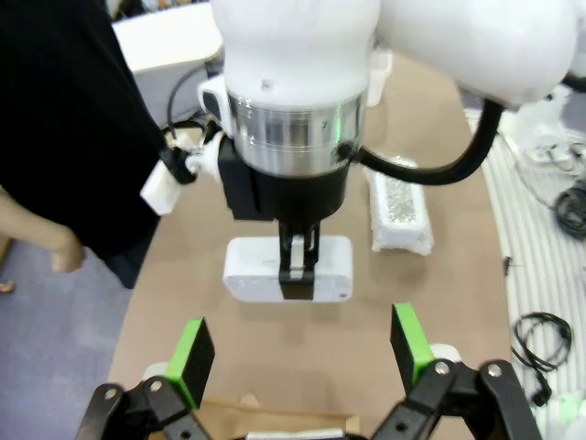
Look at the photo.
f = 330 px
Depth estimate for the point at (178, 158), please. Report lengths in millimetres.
around 243 millimetres
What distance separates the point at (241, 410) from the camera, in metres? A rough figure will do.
around 0.39 metres
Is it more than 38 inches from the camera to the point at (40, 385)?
yes
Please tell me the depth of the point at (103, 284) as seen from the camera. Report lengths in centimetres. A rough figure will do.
around 152 centimetres
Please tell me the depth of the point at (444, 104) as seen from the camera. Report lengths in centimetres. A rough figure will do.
around 70 centimetres
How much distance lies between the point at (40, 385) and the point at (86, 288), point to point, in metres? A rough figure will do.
around 0.62 metres
